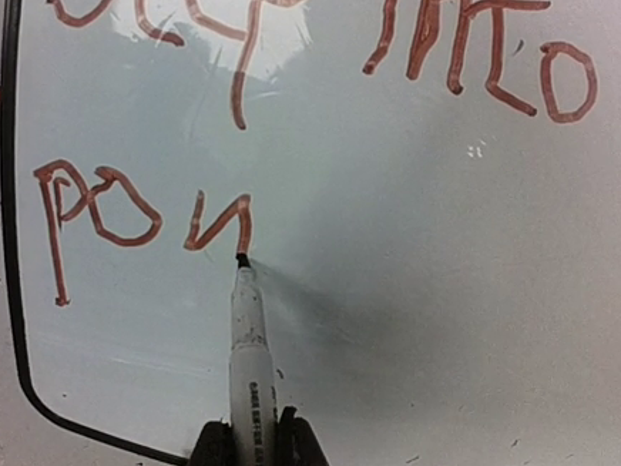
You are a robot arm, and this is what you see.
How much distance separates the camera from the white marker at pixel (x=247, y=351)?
10.5 cm.
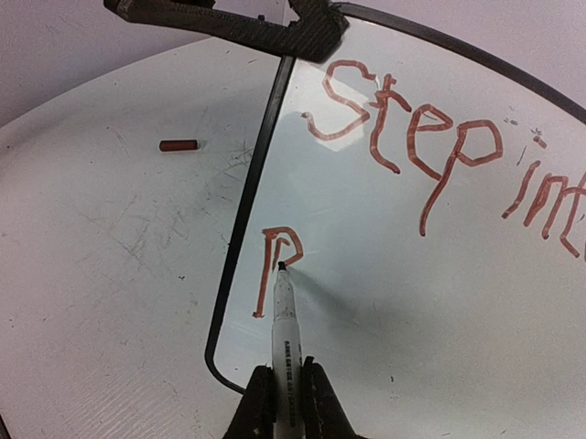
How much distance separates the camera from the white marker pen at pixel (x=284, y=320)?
10.7 cm.
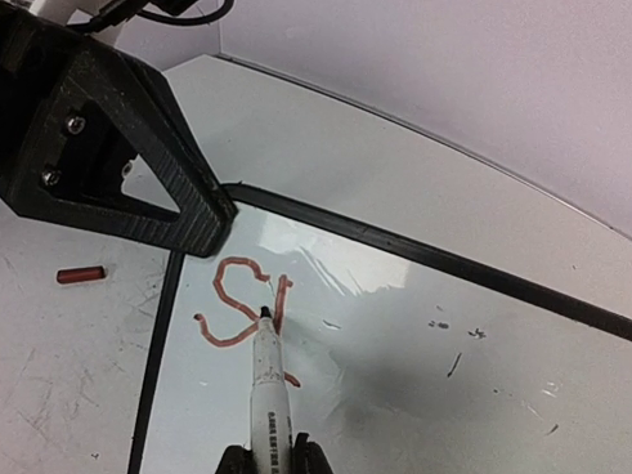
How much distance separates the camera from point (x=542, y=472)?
11.8 cm.
